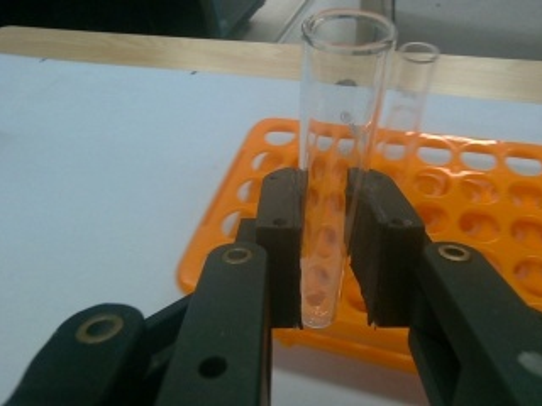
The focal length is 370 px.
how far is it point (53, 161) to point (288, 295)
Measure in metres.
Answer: around 0.314 m
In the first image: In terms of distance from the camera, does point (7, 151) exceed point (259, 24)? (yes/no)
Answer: no
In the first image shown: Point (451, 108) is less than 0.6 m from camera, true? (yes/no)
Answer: yes
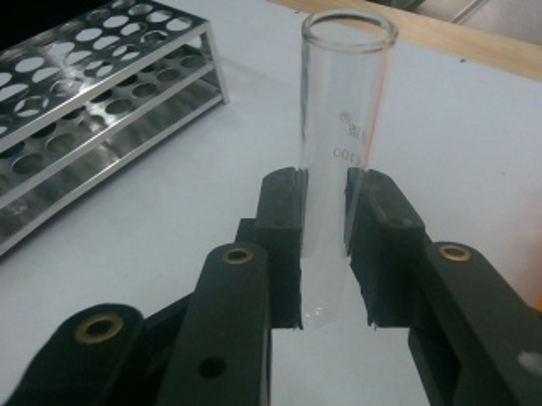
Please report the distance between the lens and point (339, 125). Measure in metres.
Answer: around 0.064 m
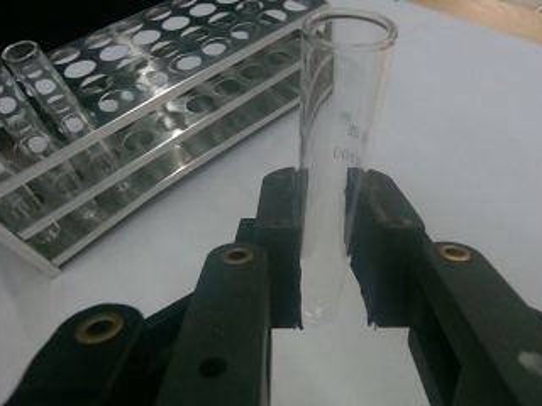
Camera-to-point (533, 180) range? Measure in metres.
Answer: around 0.225 m
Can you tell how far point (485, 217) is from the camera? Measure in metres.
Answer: around 0.214 m
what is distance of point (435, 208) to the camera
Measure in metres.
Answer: around 0.223 m
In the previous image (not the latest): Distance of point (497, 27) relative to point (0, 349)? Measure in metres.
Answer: around 2.014 m
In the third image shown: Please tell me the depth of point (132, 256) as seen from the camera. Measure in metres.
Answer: around 0.233 m
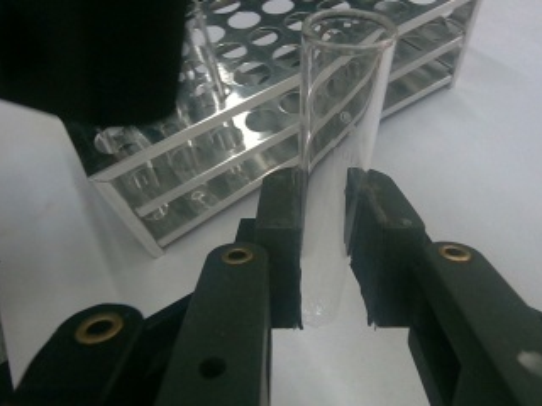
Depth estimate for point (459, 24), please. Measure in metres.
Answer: around 0.231 m
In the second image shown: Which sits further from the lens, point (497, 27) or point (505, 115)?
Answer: point (497, 27)
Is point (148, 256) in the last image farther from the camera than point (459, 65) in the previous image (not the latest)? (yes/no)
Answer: no
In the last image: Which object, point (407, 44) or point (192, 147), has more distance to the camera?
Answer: point (407, 44)
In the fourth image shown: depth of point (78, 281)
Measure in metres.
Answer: around 0.211 m
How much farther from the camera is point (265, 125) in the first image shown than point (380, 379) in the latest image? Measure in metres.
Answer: 0.071 m
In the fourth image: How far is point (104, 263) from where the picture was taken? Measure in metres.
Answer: around 0.215 m
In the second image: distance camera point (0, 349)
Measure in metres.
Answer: around 0.215 m
